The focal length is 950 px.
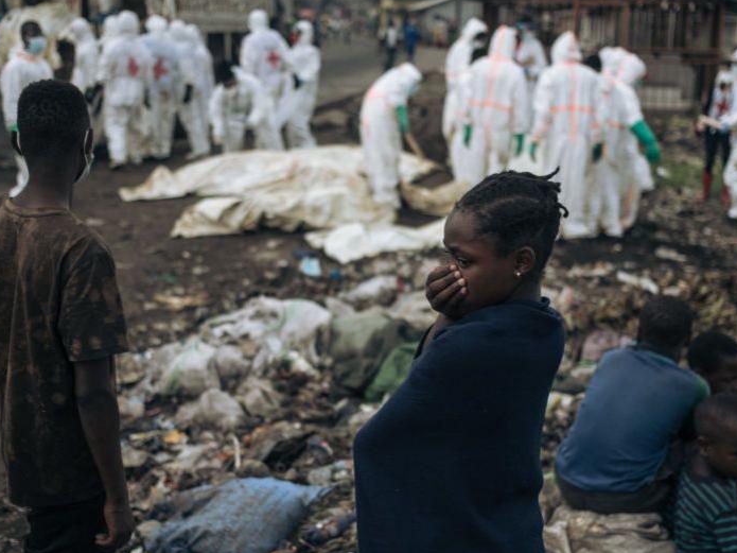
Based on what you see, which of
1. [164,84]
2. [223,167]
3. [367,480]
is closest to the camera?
[367,480]

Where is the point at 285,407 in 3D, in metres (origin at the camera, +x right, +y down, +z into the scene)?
(-0.47, 0.74, 5.40)

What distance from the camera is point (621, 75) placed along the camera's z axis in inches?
421

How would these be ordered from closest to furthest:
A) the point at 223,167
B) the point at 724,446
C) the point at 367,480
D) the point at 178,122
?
1. the point at 367,480
2. the point at 724,446
3. the point at 223,167
4. the point at 178,122

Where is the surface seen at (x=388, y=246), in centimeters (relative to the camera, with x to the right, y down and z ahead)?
(17, -25, 816)

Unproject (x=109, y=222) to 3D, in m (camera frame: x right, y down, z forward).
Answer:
(-2.44, -0.51, 8.98)

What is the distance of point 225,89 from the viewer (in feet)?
39.3

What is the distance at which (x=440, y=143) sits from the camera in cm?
1300

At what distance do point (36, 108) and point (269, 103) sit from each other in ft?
33.4

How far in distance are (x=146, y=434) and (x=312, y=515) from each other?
53.8 inches

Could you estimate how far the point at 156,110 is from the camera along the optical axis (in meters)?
12.3

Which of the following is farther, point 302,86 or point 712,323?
point 302,86

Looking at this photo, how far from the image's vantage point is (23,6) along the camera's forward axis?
13.7 meters

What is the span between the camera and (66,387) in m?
2.41

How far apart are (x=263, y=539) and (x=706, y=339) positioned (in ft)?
6.40

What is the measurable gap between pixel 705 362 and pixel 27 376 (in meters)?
2.66

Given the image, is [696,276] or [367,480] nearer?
[367,480]

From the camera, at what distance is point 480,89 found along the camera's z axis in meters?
9.49

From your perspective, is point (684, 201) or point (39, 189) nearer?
point (39, 189)

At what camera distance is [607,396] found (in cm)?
352

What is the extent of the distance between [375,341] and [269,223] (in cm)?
319

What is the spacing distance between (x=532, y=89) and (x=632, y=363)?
9.13 meters

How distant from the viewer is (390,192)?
988 cm
